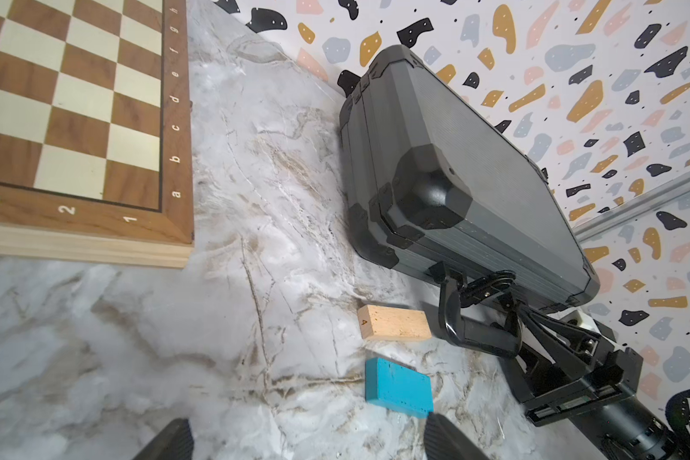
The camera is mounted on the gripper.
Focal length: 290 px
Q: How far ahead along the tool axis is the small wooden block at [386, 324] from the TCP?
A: Estimated 13.5 cm.
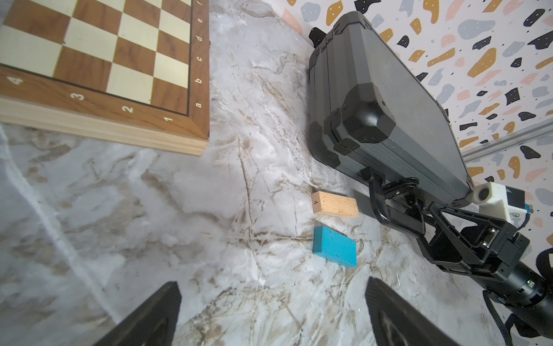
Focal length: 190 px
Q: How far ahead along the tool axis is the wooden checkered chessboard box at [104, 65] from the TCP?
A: Estimated 9.4 cm.
